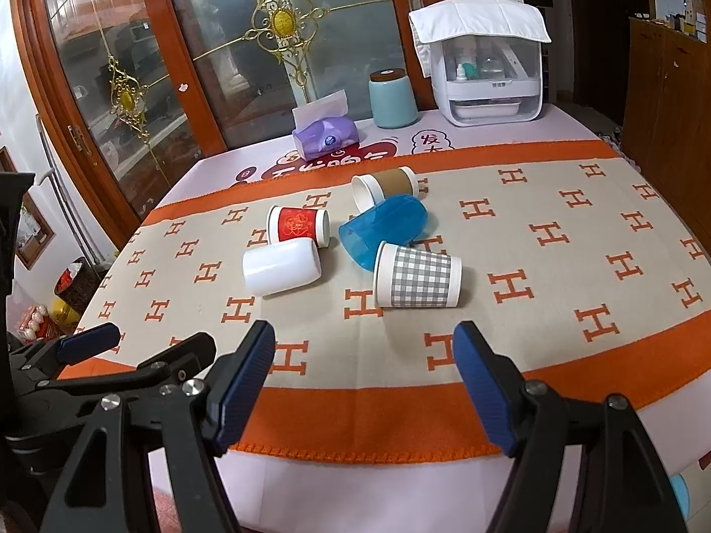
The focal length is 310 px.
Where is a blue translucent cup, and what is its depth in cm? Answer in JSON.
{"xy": [397, 220], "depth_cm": 37.5}
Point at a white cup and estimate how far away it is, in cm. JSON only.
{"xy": [291, 263], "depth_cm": 36.5}
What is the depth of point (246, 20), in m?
0.638
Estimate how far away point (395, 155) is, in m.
0.608
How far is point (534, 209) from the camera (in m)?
0.408
